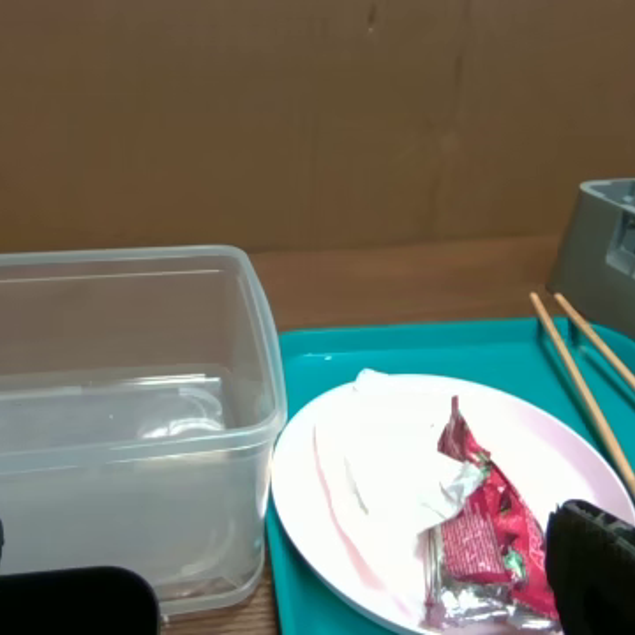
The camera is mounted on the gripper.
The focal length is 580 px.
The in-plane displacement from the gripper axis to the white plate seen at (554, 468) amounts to 6.3 inches right and 5.9 inches down.
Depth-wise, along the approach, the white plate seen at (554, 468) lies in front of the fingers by 7.4 inches.
